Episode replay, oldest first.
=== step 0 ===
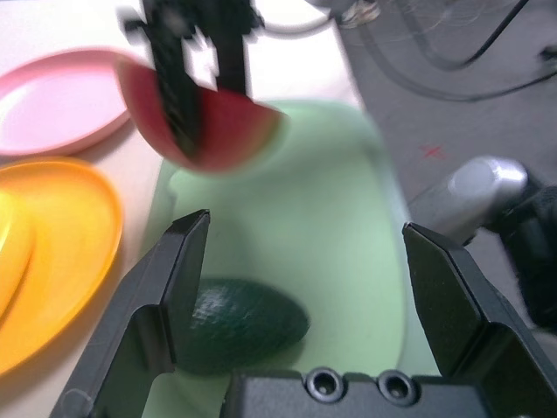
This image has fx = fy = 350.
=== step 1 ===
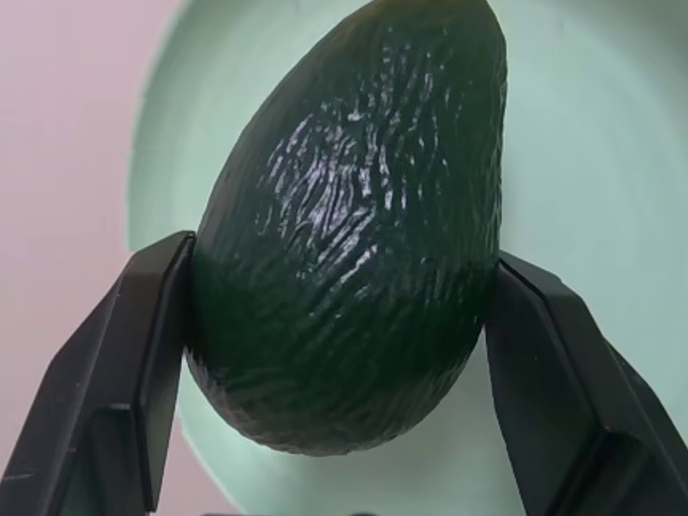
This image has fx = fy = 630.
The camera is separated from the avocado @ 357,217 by 93 mm.
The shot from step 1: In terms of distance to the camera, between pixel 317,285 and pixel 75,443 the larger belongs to pixel 317,285.
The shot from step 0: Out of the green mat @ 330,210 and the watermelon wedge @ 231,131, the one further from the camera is the green mat.
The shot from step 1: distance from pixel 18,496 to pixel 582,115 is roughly 133 mm
